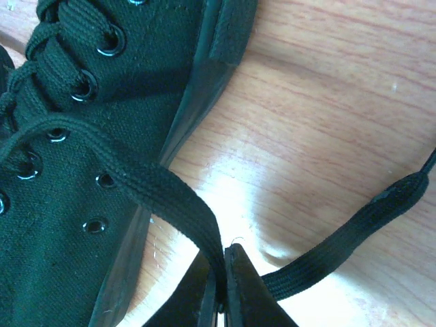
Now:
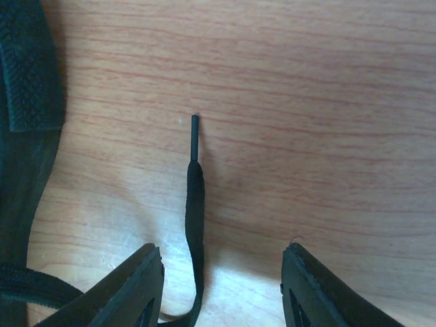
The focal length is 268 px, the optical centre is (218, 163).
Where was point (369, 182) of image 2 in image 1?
out of view
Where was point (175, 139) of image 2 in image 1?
[380, 108]
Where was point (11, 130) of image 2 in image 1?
[210, 57]
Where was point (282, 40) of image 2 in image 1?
out of view
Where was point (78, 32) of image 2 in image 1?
out of view
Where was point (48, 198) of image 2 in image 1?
[197, 139]
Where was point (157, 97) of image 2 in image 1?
[373, 52]
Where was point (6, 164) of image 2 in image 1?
[193, 93]
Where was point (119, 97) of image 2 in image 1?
[320, 44]
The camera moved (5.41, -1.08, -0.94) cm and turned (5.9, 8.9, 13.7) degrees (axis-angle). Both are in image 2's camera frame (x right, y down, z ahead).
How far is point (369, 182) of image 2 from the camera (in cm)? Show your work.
Match in image 1: out of view, so can't triangulate
Depth by eye ≈ 9.6 cm
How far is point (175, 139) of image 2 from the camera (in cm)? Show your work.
Match in image 1: (380, 108)
Lens distortion: small
With the camera's turn undone = (380, 108) rotated by (-5.9, -8.9, -13.7) degrees = (313, 110)
Parallax in x = 313 - 175 = 138 px
Pixels from centre = 313 - 218 = 95 px
Depth = (focal length * move right - pixels from centre * move ahead) / parallax = (268 * 5.41 - 95 * (-0.94)) / 138 = (1449.88 - (-89.3)) / 138 = 1539.18 / 138 = 11.2 cm
